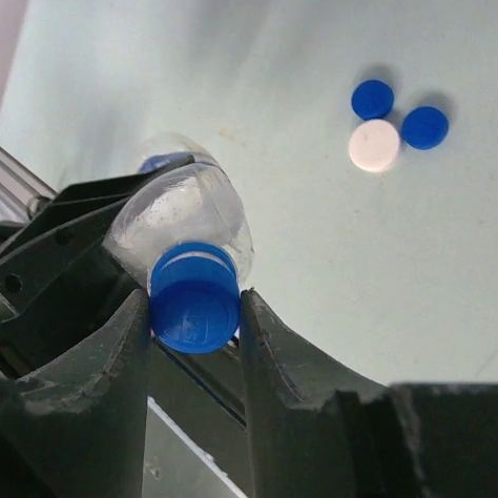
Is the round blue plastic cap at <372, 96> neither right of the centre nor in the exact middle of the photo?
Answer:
No.
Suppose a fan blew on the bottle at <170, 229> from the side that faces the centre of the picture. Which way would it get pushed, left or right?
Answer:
Left.
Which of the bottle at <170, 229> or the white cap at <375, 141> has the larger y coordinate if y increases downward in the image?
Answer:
The bottle.
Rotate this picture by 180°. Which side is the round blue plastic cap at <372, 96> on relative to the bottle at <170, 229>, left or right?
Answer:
Left.
